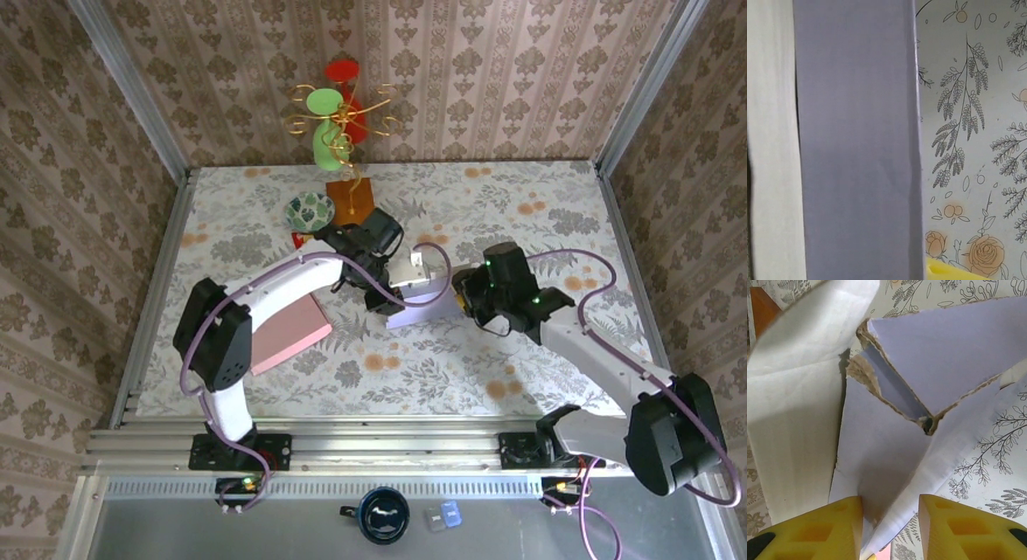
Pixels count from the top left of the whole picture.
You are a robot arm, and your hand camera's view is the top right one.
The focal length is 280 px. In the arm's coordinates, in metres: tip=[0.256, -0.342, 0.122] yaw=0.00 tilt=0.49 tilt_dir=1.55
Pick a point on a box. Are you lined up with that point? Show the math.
Box: pixel (852, 163)
Where the gripper would land: (867, 271)
Error right in the picture: about -0.002 m
Error up in the picture: about 0.035 m
Picture right, in the arm's axes = (cos(yaw), sin(yaw)) = (cos(0.00), sin(0.00)) = (1.000, 0.000)
Picture up, in the arm's axes = (-sin(yaw), cos(yaw)) = (0.000, 1.000)
Move = error right * picture right + error up * picture up = -0.002 * (1.000, 0.000) + 0.035 * (0.000, 1.000) = (-0.002, 0.035) m
Target = tip + move = (0.256, -0.342) + (-0.002, 0.035) = (0.254, -0.307) m
Distance to move = sqrt((-0.002)^2 + 0.035^2) = 0.035 m
Lined up (within 0.02 m)? 0.035 >= 0.02, so no
